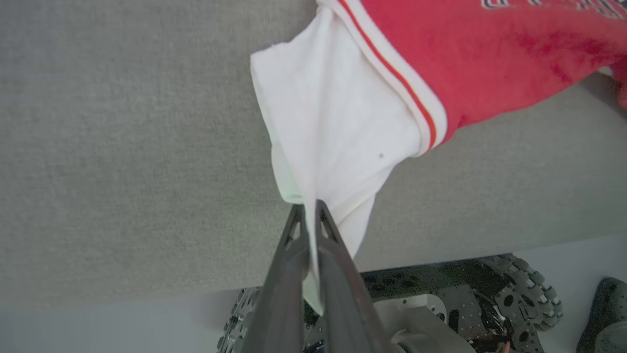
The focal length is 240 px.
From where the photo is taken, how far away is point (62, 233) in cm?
15.8

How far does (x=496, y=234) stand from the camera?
198 mm

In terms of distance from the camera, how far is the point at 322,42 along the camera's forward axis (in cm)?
12.3

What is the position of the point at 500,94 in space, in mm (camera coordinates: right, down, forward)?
(118, -48, 148)

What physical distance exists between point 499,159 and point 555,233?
0.11 metres

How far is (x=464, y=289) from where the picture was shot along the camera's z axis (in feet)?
1.59

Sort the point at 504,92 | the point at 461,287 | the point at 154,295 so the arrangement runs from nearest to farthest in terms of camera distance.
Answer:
the point at 504,92 → the point at 154,295 → the point at 461,287

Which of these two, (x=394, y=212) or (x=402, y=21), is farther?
(x=394, y=212)

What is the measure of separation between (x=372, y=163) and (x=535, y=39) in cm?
13.5

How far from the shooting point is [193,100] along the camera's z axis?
0.15m

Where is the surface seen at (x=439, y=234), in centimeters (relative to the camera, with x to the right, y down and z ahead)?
(10.1, 5.1, 19.1)

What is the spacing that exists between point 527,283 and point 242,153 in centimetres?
61.5

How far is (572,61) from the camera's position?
15.3 cm

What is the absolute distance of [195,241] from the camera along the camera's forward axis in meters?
0.17

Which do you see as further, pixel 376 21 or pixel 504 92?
pixel 504 92

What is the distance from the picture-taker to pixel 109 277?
0.561 ft

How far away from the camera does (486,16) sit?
135 mm

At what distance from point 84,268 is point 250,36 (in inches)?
7.88

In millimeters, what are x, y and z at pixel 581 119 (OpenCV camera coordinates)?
(213, -40, 179)

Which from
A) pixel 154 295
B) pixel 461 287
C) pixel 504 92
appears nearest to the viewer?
pixel 504 92

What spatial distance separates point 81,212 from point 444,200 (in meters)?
0.26

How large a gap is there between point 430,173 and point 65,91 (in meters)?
0.25

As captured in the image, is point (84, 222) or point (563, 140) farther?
point (563, 140)
